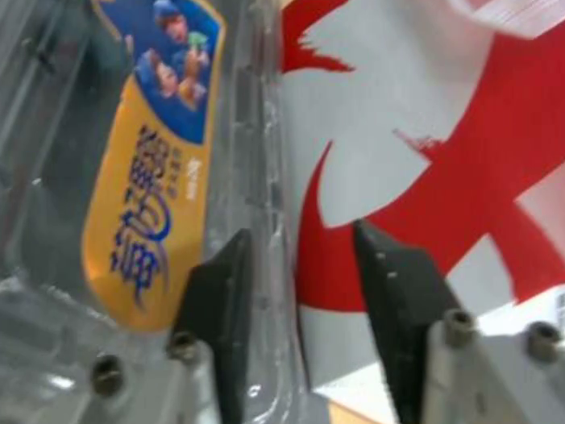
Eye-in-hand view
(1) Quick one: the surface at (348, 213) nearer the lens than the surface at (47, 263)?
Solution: no
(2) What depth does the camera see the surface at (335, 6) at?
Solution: Looks like 13.9 in.
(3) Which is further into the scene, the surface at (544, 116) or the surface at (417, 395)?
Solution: The surface at (544, 116), by depth.
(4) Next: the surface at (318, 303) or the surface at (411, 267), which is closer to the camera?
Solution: That's the surface at (411, 267).
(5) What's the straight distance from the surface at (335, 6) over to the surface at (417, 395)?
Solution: I get 12.2 in.
